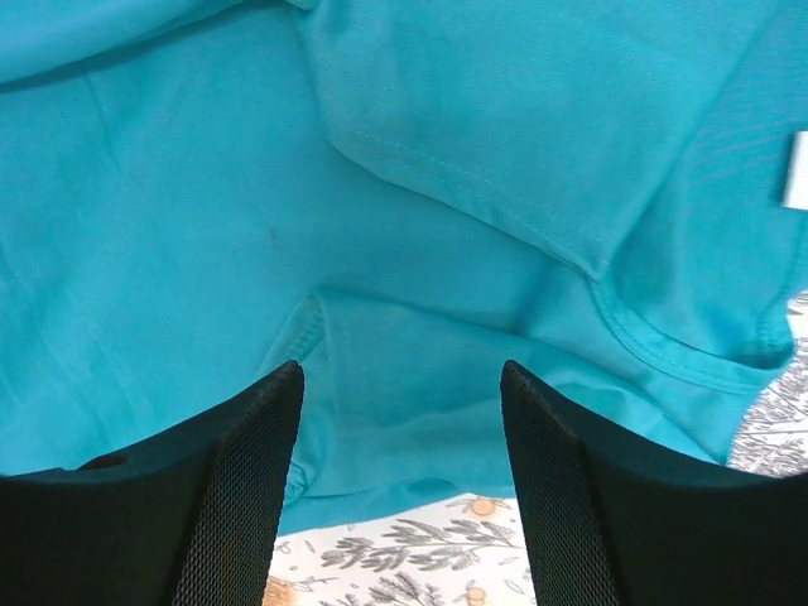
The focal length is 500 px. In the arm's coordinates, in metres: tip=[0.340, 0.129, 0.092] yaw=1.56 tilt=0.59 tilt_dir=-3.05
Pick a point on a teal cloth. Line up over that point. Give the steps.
Teal cloth: pixel (397, 196)
Going straight down, the gripper lands at: (413, 303)
Gap right in the picture ~ -0.008 m
Gap up in the picture ~ 0.047 m
Picture right, in the arm's axes = (cos(yaw), sin(yaw)) = (cos(1.56), sin(1.56)) = (0.011, 1.000)
Picture up, in the arm's axes = (-sin(yaw), cos(yaw)) = (-1.000, 0.011)
Move = gap right * picture right + gap up * picture up = -0.008 * (0.011, 1.000) + 0.047 * (-1.000, 0.011) = (-0.047, -0.007) m
Goal = tip + move = (0.340, 0.129) + (-0.047, -0.007) = (0.293, 0.122) m
Distance to move = sqrt((-0.047)**2 + (-0.007)**2) = 0.048 m
Lined up before moving (within 0.02 m)? 0.048 >= 0.02, so no
